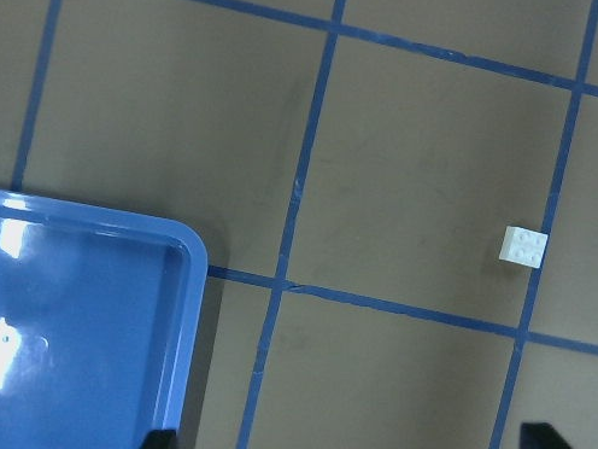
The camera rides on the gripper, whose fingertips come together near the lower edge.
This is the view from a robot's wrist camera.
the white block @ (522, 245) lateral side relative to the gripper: Right.
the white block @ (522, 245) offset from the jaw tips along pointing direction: 36.3 cm.
